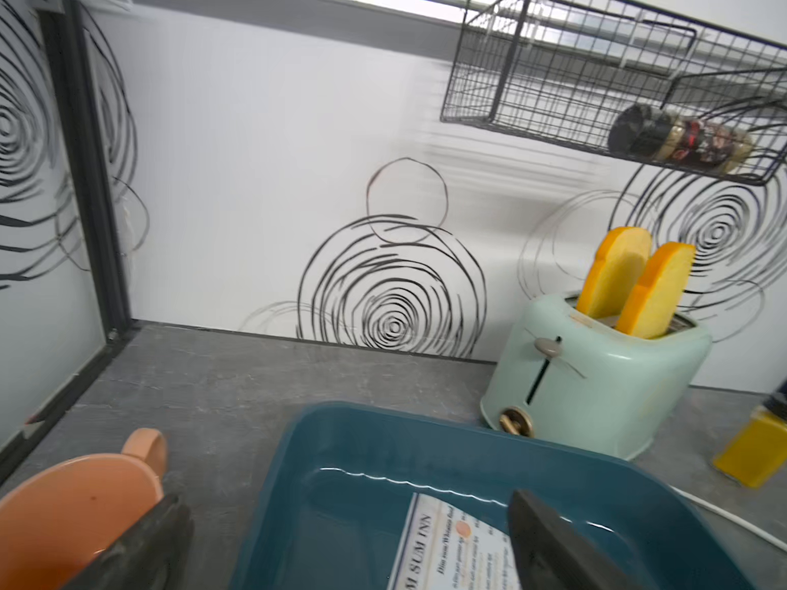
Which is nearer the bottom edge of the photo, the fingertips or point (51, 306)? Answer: The fingertips.
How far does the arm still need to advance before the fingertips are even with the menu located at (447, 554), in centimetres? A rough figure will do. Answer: Roughly 10 cm.
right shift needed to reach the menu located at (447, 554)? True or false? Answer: True.
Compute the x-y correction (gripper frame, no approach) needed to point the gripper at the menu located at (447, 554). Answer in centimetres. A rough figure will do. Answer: 8 cm to the right, then 21 cm down.
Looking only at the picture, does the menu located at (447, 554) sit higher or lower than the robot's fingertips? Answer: Lower.
